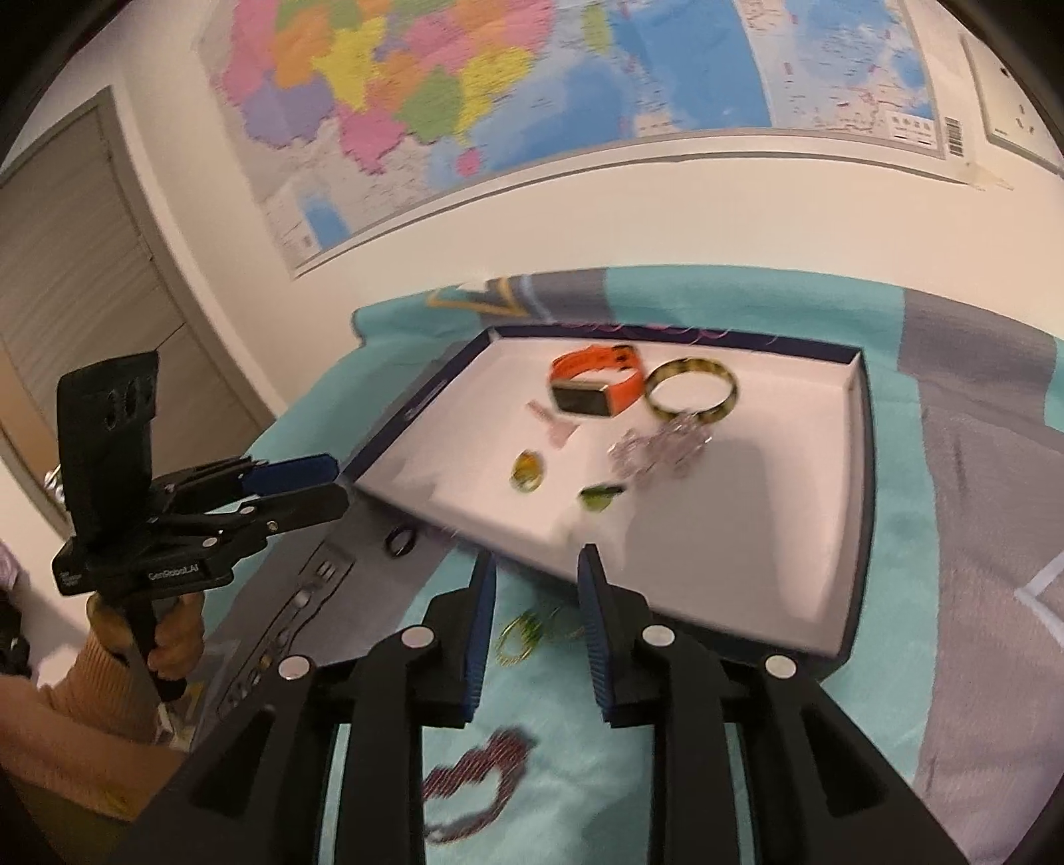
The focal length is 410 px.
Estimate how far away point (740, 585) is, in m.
0.155
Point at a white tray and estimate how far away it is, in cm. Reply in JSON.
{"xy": [865, 466], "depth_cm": 14.5}
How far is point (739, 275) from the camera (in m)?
0.266
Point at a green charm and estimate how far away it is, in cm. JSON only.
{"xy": [599, 496], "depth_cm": 20.7}
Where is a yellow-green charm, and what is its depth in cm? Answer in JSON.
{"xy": [527, 472], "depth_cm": 23.6}
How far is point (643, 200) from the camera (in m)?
0.274
